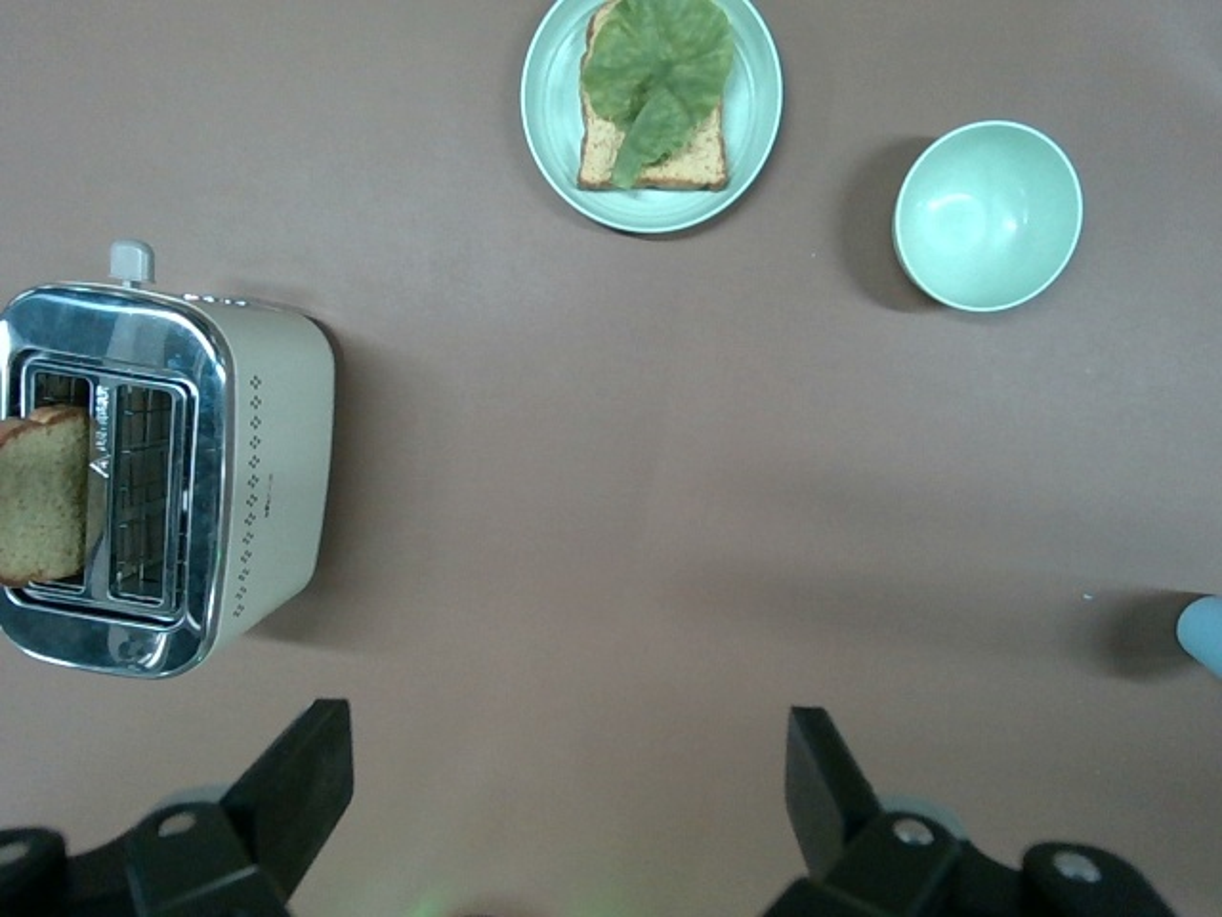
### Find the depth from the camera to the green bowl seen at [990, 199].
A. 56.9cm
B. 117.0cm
A.

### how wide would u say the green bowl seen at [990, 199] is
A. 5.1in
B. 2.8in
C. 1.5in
A.

